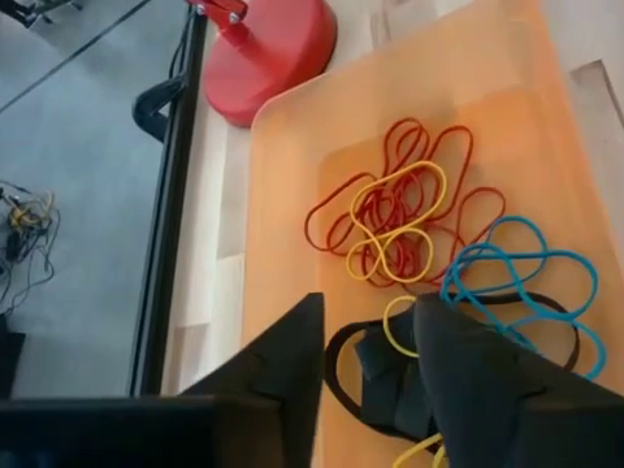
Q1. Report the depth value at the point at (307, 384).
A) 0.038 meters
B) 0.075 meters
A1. B) 0.075 meters

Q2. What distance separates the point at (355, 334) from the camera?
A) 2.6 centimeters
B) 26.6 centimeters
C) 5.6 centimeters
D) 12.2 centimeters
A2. B) 26.6 centimeters

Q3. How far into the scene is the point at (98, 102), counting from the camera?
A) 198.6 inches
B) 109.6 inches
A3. B) 109.6 inches

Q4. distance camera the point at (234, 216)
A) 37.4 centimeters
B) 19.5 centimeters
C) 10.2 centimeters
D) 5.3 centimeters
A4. A) 37.4 centimeters

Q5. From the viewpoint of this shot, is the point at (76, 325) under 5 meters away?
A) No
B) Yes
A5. B) Yes

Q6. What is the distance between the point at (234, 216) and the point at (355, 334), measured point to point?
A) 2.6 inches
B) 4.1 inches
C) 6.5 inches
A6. C) 6.5 inches

